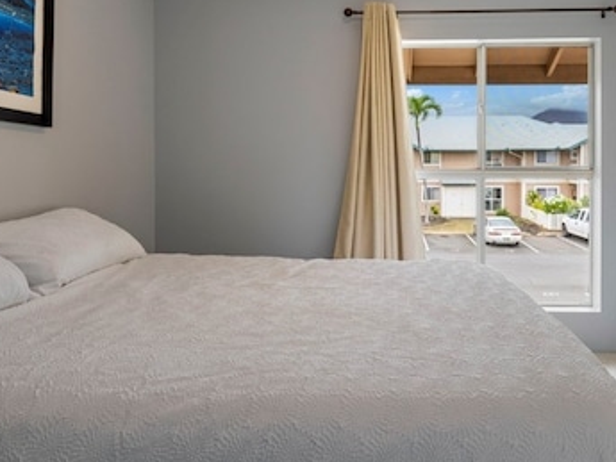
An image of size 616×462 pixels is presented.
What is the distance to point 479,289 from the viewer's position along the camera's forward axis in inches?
65.6

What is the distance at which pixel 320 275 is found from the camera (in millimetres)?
1970

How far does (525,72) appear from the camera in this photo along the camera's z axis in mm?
2889

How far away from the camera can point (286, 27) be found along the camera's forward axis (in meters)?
2.92

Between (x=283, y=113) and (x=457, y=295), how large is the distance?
1.81 metres

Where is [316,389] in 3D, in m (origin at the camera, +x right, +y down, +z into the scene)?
(0.03, 0.29, 0.96)

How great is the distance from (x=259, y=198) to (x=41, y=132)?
1227 mm

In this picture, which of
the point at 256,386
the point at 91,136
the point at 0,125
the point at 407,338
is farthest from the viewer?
the point at 91,136

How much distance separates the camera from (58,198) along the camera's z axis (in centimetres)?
240

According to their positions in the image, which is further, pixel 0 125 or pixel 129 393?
pixel 0 125

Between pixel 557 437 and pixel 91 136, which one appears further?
pixel 91 136

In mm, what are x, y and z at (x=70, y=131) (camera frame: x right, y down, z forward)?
(-1122, -501, 2450)

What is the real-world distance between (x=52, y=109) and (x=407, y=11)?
1.98m

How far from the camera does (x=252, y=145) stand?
10.0 ft

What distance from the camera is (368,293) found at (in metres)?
1.70

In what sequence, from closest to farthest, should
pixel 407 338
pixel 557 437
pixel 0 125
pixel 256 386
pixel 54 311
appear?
pixel 557 437, pixel 256 386, pixel 407 338, pixel 54 311, pixel 0 125

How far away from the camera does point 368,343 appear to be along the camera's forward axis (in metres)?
1.20

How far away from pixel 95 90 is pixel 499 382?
2.44 m

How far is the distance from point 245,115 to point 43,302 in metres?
1.74

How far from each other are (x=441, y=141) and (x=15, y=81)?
2296 mm

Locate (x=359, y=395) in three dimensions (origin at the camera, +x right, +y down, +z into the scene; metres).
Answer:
(0.10, 0.30, 0.93)

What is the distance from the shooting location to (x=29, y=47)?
2.12 meters

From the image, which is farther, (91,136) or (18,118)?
(91,136)
